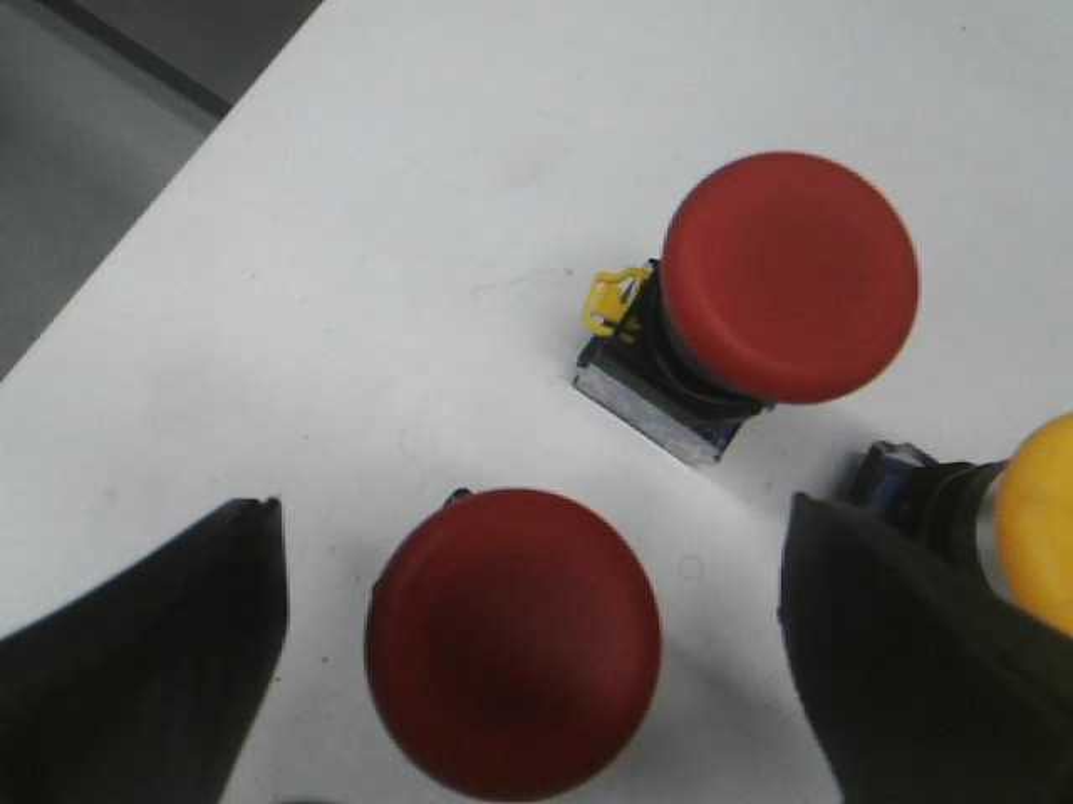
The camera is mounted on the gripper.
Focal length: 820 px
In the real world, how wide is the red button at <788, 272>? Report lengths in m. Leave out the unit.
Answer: 0.038
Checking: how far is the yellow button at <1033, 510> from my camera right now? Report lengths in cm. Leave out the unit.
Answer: 11.6
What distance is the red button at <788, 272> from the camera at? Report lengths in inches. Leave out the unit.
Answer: 4.8
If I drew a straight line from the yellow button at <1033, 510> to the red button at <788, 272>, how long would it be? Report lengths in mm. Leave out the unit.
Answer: 47
